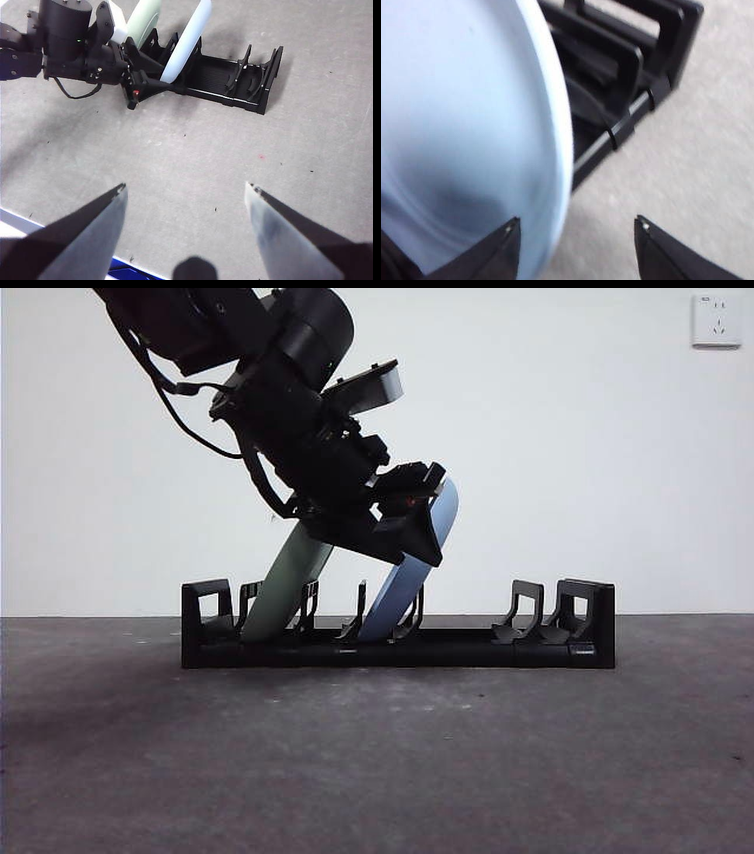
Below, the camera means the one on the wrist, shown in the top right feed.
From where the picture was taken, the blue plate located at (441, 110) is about 18 centimetres away.
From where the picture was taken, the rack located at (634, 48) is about 22 centimetres away.
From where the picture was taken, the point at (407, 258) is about 16 centimetres away.
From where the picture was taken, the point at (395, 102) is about 19 centimetres away.
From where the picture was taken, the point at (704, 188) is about 25 centimetres away.
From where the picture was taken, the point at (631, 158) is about 27 centimetres away.
